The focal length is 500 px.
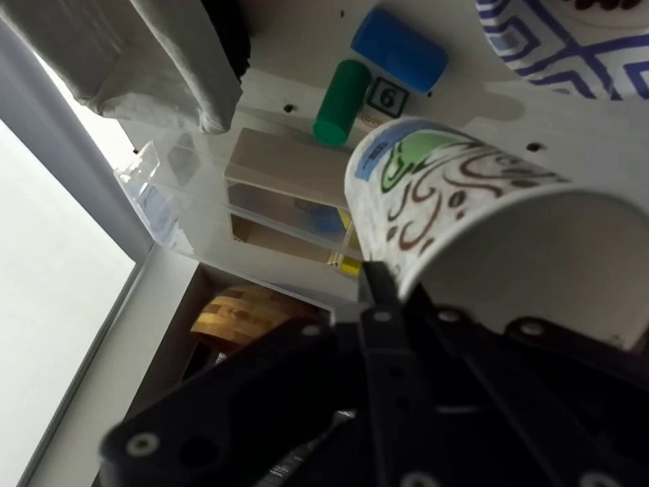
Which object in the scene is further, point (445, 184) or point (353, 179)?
point (353, 179)

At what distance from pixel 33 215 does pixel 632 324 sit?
0.773m

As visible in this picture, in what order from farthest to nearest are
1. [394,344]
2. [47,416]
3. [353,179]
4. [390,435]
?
[47,416] > [353,179] > [394,344] > [390,435]

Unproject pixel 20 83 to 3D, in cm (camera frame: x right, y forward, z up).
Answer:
(-38.8, 62.1, 20.5)

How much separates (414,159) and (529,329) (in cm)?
7.8

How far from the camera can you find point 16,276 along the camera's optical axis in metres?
0.723

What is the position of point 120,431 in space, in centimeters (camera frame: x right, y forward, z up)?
(-3.6, 8.6, -3.3)

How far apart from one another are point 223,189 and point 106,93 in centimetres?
16.1

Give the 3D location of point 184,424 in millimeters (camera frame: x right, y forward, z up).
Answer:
(-25, 88, -32)

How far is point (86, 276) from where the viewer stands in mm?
898

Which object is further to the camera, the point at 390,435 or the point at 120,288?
the point at 120,288

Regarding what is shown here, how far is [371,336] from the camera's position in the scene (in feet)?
0.391

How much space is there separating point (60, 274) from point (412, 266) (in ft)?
2.718

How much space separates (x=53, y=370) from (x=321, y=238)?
26.03 inches

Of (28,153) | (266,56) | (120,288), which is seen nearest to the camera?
(266,56)

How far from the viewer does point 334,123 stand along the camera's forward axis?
0.358 m

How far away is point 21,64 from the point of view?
23.83 inches

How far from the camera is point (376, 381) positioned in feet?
0.315

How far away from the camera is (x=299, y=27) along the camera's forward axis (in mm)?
362

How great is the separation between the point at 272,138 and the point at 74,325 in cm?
63.9

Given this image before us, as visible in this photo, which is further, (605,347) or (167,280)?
(167,280)

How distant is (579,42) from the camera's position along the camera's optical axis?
11.03 inches

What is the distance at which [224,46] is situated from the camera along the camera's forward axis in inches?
14.03
